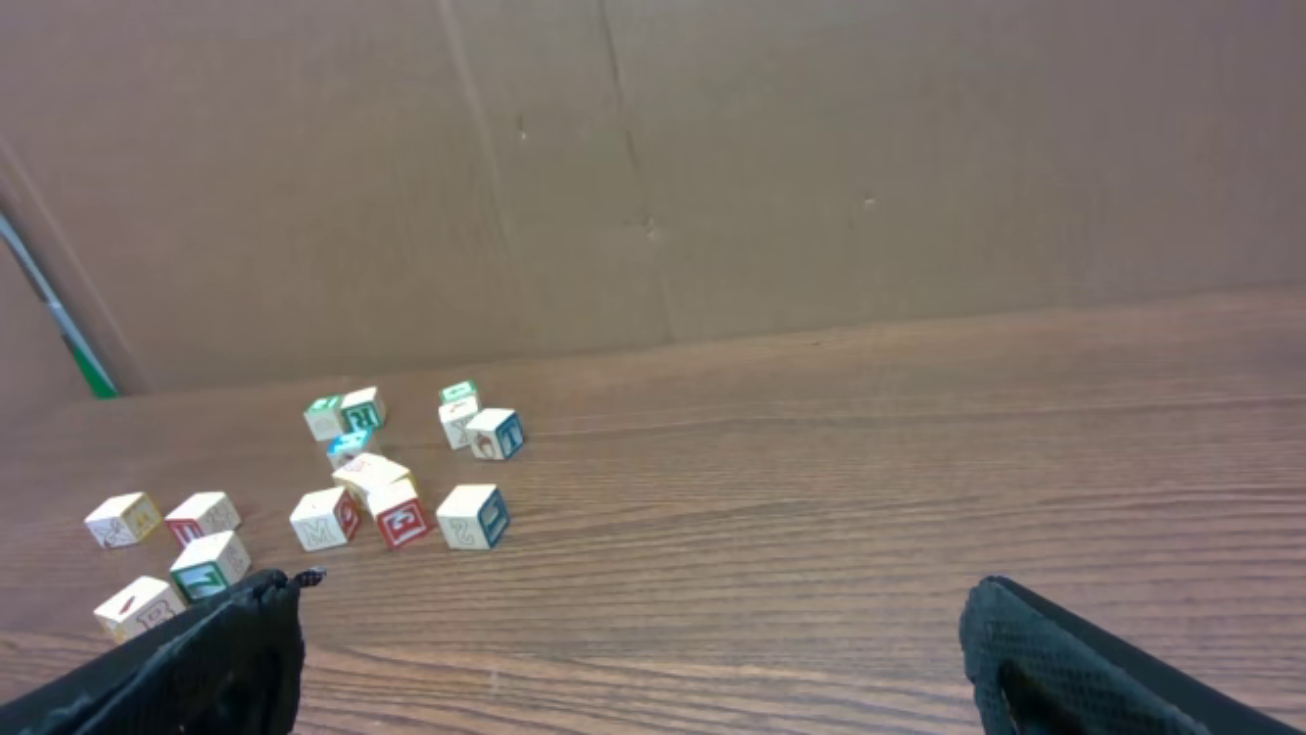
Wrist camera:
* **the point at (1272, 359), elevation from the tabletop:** 0.0 inches.
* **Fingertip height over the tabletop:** 7.4 inches.
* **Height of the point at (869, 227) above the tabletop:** 3.5 inches.
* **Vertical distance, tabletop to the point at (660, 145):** 7.4 inches.
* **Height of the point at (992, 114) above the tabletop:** 6.4 inches.
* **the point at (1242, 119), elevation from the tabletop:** 5.1 inches.
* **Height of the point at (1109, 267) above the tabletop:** 1.1 inches.
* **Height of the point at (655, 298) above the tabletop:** 1.9 inches.
